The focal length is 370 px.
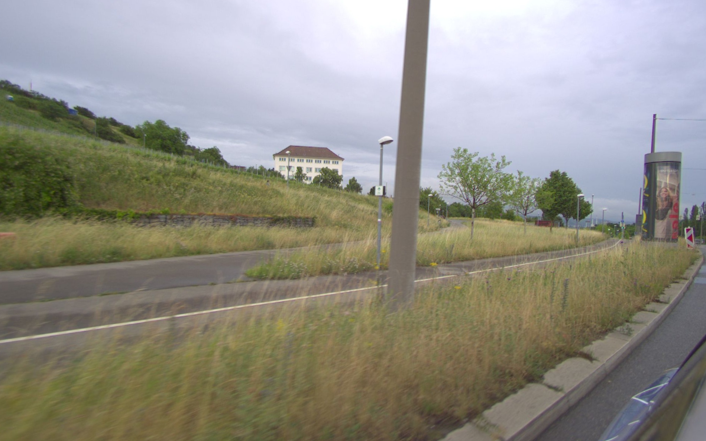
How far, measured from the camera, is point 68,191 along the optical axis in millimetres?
15161

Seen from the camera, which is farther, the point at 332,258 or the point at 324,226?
the point at 324,226

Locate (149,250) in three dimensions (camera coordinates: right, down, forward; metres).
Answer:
(-6.41, 0.90, 11.54)

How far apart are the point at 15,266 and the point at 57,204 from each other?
7.56 m

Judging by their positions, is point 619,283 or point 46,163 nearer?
point 619,283

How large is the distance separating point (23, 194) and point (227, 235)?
25.1 ft

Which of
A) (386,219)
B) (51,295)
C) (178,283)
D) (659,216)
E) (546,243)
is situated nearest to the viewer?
(51,295)

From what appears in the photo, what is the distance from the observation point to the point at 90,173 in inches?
731

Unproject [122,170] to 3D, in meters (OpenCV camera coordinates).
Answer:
(-12.66, -2.64, 20.00)

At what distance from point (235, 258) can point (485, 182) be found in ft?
48.9

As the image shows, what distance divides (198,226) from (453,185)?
46.7 feet

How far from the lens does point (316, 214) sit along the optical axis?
23157mm

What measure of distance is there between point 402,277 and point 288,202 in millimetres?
16065

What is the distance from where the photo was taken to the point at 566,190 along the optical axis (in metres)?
40.0

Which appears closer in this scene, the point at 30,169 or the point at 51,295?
the point at 51,295

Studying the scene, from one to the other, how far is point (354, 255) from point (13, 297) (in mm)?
8201

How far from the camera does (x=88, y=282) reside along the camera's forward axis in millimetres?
7750

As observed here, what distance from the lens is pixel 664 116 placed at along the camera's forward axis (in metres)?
33.5

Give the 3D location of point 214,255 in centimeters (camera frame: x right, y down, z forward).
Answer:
(-491, 117, 1299)

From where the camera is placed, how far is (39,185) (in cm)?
1426

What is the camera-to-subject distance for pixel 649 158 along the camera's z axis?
61.8ft

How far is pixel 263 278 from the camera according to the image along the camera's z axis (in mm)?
9105

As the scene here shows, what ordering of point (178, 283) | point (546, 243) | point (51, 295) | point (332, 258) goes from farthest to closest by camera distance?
point (546, 243) → point (332, 258) → point (178, 283) → point (51, 295)
